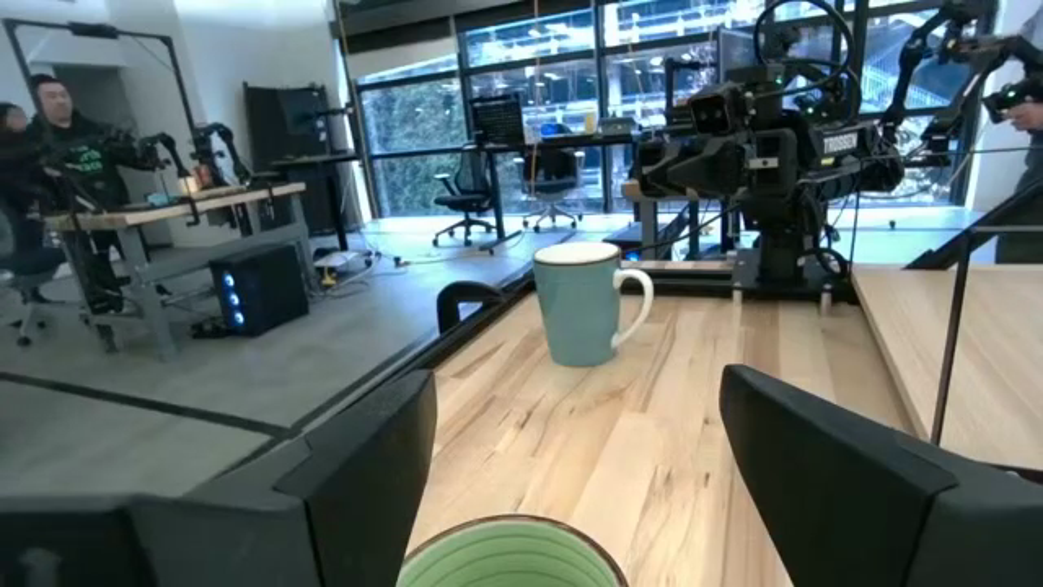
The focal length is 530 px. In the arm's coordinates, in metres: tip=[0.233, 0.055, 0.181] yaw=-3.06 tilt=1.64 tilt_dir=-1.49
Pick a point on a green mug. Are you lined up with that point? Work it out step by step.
Green mug: at (506, 551)
Going straight down, the gripper lands: below the picture
Error right in the picture ≈ -0.026 m
Error up in the picture ≈ 0.068 m
Picture right, in the arm's axes = (cos(yaw), sin(yaw)) = (cos(-3.06), sin(-3.06)) = (-0.997, -0.082)
Picture up, in the arm's axes = (-sin(yaw), cos(yaw)) = (0.082, -0.997)
Move = error right × picture right + error up × picture up = -0.026 × (-0.997, -0.082) + 0.068 × (0.082, -0.997) = (0.031, -0.066) m
Target = tip + move = (0.233, 0.055) + (0.031, -0.066) = (0.264, -0.011) m
Distance to move = √(0.031² + (-0.066)²) = 0.073 m
Lined up (within 0.02 m)? 0.073 ≥ 0.02, so no
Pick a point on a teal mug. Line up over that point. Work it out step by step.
Teal mug: at (580, 278)
Going straight down, the gripper lands: below the picture
Error right in the picture ≈ 0.035 m
Error up in the picture ≈ 0.406 m
Picture right, in the arm's axes = (cos(yaw), sin(yaw)) = (cos(-3.06), sin(-3.06)) = (-0.997, -0.082)
Picture up, in the arm's axes = (-sin(yaw), cos(yaw)) = (0.082, -0.997)
Move = error right × picture right + error up × picture up = 0.035 × (-0.997, -0.082) + 0.406 × (0.082, -0.997) = (-0.002, -0.408) m
Target = tip + move = (0.233, 0.055) + (-0.002, -0.408) = (0.231, -0.353) m
Distance to move = √((-0.002)² + (-0.408)²) = 0.408 m
Lined up to begin with (within 0.02 m)? 0.408 ≥ 0.02, so no
